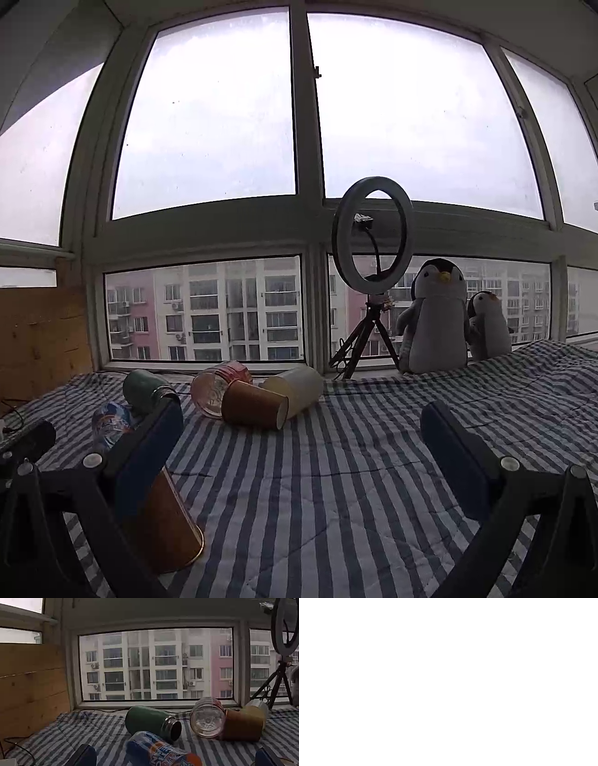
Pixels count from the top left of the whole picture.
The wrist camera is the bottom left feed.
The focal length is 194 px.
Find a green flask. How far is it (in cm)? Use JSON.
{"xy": [151, 721], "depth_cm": 41.6}
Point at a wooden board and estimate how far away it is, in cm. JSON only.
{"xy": [14, 688], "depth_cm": 40.1}
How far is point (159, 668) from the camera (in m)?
0.752
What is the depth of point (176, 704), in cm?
73.3
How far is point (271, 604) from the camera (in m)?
0.612
